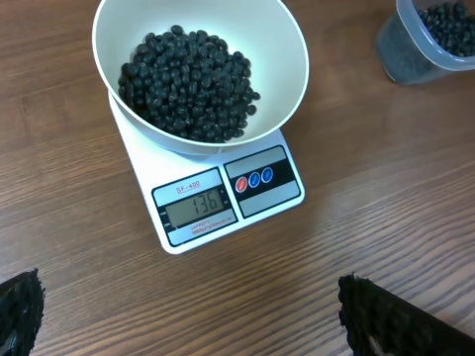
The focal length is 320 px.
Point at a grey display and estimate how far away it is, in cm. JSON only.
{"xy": [203, 204], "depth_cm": 29.5}
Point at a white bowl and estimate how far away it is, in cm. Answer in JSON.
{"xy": [253, 24], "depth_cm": 29.6}
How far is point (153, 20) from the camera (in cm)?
29.4
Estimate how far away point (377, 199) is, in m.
0.356
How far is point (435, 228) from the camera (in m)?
0.361
